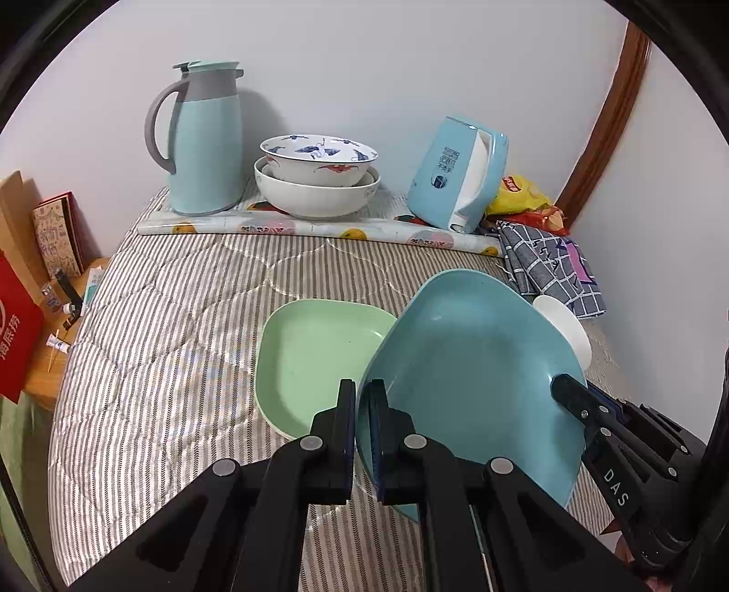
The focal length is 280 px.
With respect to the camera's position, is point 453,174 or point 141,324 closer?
point 141,324

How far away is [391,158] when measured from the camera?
497 millimetres

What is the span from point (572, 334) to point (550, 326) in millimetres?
251

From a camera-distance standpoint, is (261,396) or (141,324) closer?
(261,396)

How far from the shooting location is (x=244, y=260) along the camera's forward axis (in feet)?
1.09

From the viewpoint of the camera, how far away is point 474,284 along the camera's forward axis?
16.2 centimetres

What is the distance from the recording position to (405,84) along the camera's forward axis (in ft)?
1.23

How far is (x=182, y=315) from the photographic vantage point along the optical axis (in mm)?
264

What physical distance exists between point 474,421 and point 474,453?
0.74 inches

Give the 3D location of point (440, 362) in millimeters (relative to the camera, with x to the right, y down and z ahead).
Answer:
(46, 26, 153)

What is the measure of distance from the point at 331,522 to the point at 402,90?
2.036 ft

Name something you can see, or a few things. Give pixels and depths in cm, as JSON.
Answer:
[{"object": "blue thermos jug", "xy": [205, 137], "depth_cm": 28.2}, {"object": "rolled mat", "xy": [315, 226], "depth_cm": 37.1}, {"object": "light green plate", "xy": [315, 360], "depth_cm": 26.3}]

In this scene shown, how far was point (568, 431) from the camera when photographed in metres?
0.13

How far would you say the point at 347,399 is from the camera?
0.10 m

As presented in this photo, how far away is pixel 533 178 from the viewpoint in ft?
1.83

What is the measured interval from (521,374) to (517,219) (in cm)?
48.4

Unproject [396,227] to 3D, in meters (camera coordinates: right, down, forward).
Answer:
(0.055, -0.132, 0.404)

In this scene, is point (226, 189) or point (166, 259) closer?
point (166, 259)
